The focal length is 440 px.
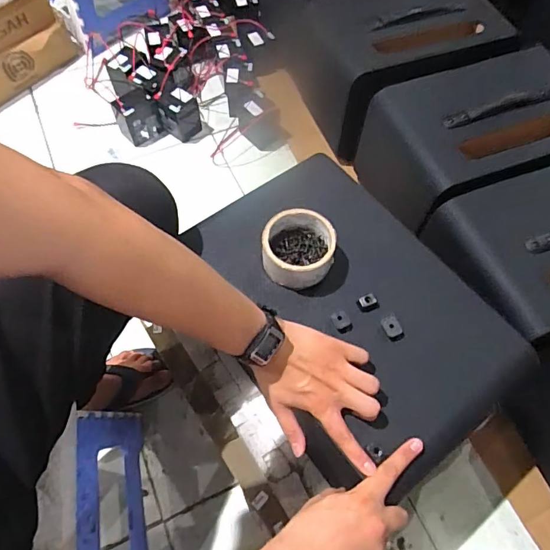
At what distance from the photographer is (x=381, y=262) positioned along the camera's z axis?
1.853ft

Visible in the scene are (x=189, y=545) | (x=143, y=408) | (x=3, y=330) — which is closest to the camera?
(x=3, y=330)

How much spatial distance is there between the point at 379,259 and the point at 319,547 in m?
0.328

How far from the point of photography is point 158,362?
839 mm

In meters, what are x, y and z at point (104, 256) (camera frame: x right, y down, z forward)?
(-0.109, -0.012, 0.284)

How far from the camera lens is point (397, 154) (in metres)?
0.903

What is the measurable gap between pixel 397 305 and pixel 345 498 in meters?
0.226

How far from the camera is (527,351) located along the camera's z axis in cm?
51.9

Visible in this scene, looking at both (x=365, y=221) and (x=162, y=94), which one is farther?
(x=162, y=94)

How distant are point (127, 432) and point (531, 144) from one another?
0.898m

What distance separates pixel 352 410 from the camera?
18.78 inches

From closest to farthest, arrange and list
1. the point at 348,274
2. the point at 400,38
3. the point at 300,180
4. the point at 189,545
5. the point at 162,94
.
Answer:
1. the point at 348,274
2. the point at 300,180
3. the point at 189,545
4. the point at 400,38
5. the point at 162,94

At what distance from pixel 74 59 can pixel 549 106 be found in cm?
123.8

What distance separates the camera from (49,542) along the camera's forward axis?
0.467 m

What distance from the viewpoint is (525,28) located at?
3.310 feet

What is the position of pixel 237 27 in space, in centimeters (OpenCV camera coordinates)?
(-10.1, -67.0, 119.7)

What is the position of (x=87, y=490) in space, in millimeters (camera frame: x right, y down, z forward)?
(-250, 287, 590)

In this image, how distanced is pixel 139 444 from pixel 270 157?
2.418 ft

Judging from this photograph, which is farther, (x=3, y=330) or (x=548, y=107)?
(x=548, y=107)

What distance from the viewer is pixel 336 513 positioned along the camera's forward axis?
0.425 m

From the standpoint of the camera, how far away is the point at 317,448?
2.226ft

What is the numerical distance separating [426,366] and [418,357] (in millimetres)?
13

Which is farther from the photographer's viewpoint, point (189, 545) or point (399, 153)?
point (399, 153)
